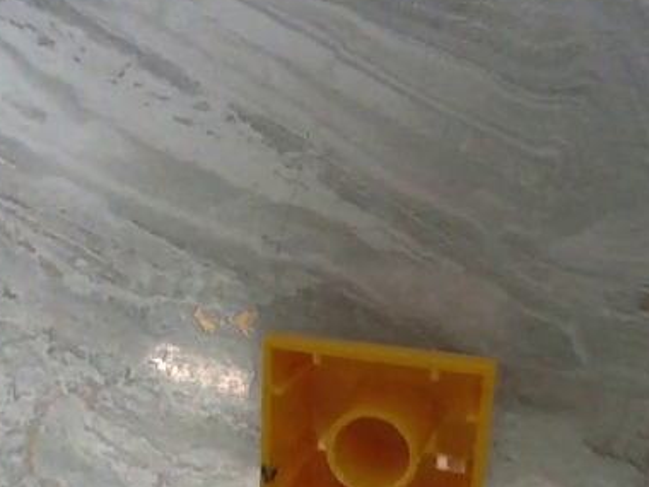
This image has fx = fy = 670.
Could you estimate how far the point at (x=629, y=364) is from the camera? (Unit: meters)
The point at (x=629, y=364) is at a depth of 0.099 m.
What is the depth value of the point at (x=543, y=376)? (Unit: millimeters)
In this image, the depth of the point at (x=543, y=376) is roughly 103 mm.
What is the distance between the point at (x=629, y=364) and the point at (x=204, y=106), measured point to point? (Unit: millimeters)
In the real scene, the point at (x=629, y=364) and the point at (x=204, y=106) are separated by 80 mm, point to point.
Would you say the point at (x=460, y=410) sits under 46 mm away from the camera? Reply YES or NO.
NO.
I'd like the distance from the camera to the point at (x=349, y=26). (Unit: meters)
Along the camera's viewing axis, the point at (x=349, y=26) is 0.105 m out.
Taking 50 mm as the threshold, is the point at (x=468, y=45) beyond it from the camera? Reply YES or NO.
YES.
